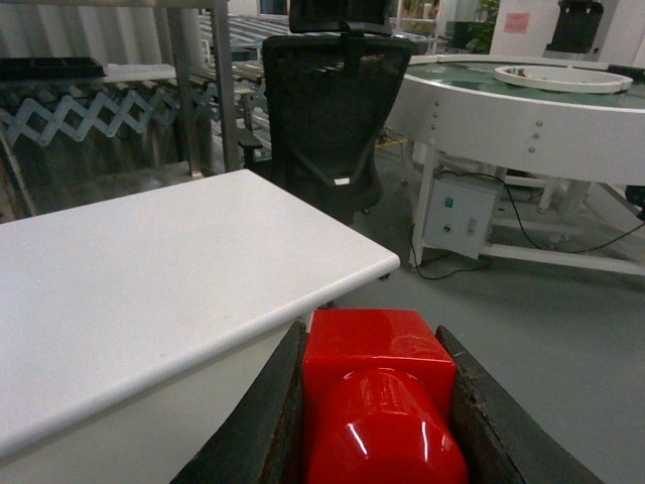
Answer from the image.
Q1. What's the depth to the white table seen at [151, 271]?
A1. 23.1 inches

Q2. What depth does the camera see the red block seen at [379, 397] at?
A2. 2.8 inches

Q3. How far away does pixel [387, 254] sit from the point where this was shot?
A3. 25.1 inches

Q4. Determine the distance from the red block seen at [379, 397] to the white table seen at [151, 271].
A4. 22.8 inches

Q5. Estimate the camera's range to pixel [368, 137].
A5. 57.0 inches

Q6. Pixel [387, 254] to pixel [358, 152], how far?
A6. 35.6 inches

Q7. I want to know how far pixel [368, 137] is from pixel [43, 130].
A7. 46.4 inches

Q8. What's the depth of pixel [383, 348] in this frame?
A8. 3.3 inches

